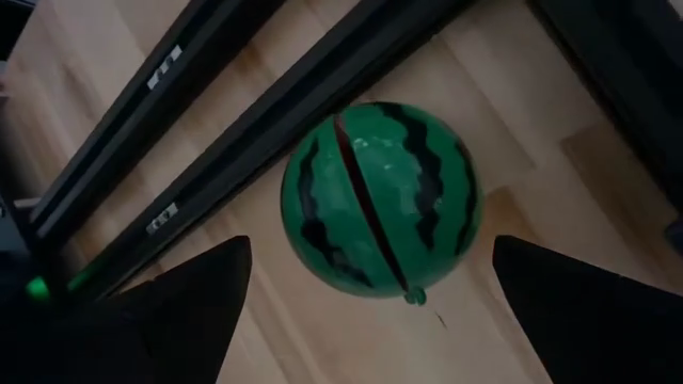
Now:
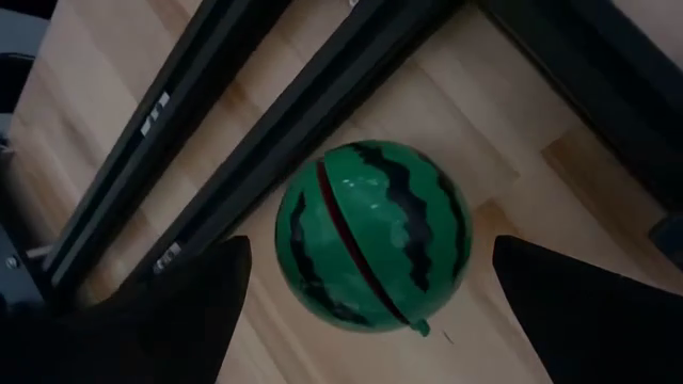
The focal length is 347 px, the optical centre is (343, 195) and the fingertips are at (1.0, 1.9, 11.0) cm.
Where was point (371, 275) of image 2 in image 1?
[380, 230]
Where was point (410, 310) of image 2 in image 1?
[412, 274]
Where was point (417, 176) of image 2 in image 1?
[435, 139]
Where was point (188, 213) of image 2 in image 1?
[188, 175]
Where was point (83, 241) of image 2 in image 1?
[74, 196]
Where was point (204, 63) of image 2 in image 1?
[222, 18]
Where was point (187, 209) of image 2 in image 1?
[187, 171]
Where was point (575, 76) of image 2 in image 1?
[607, 67]
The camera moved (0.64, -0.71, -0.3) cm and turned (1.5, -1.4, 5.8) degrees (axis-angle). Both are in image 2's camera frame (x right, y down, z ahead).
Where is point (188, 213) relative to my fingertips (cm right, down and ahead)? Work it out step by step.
Same point in image 1: (188, 175)
Lens distortion: small
With the camera's turn undone = (188, 175) rotated by (-1.5, 1.4, -5.8) degrees = (197, 199)
Disparity in y = 199 - 213 = -14 px
Pixels from centre = 199 - 195 = 4 px
Depth = (focal length * move down - pixels from centre * move ahead) / disparity = (347 * (-0.71) - 4 * (-0.3)) / (-14) = (-246.37 - (-1.2)) / (-14) = -245.17 / (-14) = 17.5 cm
Right of the camera = (x - centre x) * depth / focal length = (188 - 343) * 17.5 / 347 = -7.8 cm
Down from the camera = (y - centre y) * depth / focal length = (213 - 195) * 17.5 / 347 = 0.9 cm
Offset = (right, down, depth) - fingertips = (-7.8, 0.9, 17.5) - (1.0, 1.9, 11.0) = (-8.8, -1.0, 6.5) cm
Is that point where the fingertips would close? no
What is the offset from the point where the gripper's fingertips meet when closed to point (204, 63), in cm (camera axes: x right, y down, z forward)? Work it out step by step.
Same point in image 1: (222, 18)
Lens distortion: small
With the camera's turn undone = (222, 18) rotated by (-1.5, 1.4, -5.8) degrees = (216, 43)
Disparity in y = 43 - 63 = -20 px
Pixels from centre = 43 - 195 = -152 px
Depth = (focal length * move down - pixels from centre * move ahead) / disparity = (347 * (-0.71) - (-152) * (-0.3)) / (-20) = (-246.37 - 45.6) / (-20) = -291.97 / (-20) = 14.6 cm
Right of the camera = (x - centre x) * depth / focal length = (204 - 343) * 14.6 / 347 = -5.8 cm
Down from the camera = (y - centre y) * depth / focal length = (63 - 195) * 14.6 / 347 = -5.6 cm
Offset = (right, down, depth) - fingertips = (-5.8, -5.6, 14.6) - (1.0, 1.9, 11.0) = (-6.8, -7.5, 3.6) cm
Is that point where the fingertips would close? no
